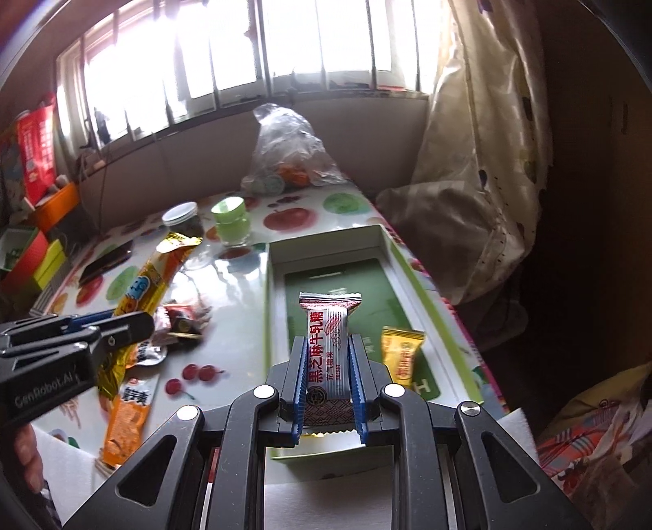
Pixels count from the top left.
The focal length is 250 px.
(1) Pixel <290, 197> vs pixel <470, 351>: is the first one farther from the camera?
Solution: yes
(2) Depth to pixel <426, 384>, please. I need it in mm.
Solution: approximately 183 millimetres
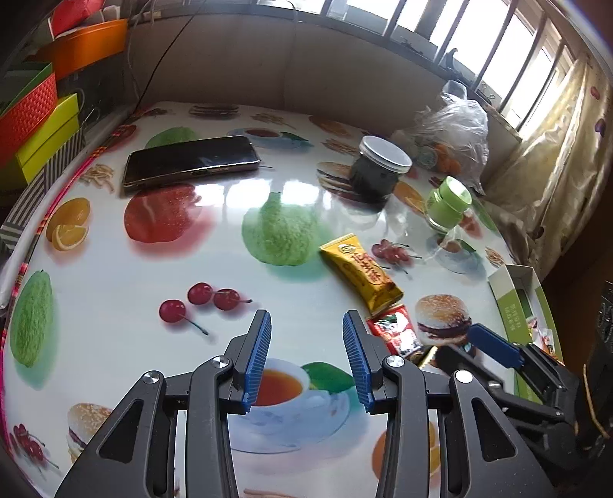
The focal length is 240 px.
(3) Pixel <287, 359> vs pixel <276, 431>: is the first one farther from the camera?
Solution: yes
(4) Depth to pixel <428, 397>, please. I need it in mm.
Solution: approximately 63 millimetres
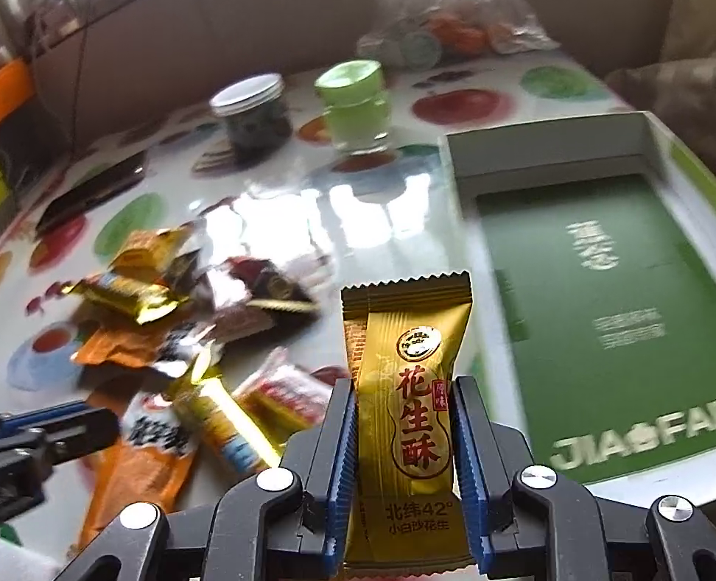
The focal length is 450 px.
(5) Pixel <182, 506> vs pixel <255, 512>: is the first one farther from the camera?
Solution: yes
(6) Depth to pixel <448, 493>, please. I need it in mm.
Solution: approximately 94 millimetres
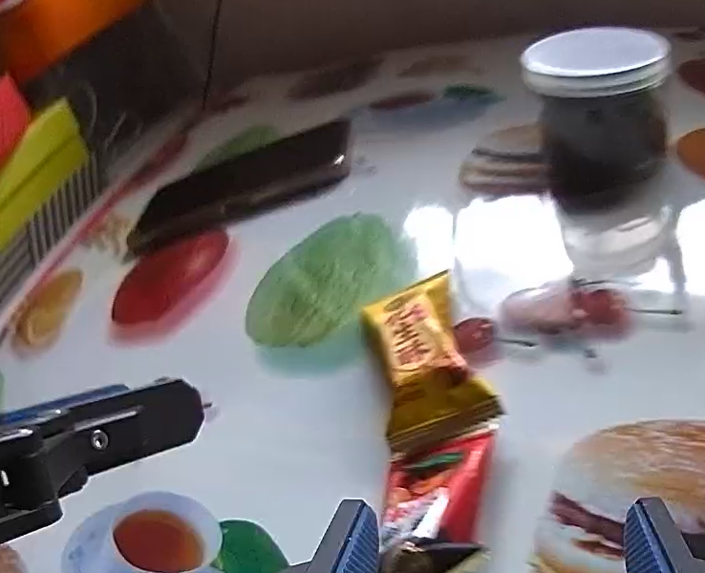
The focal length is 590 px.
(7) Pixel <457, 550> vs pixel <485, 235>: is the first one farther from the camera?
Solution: no
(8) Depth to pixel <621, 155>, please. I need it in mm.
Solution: approximately 251 millimetres
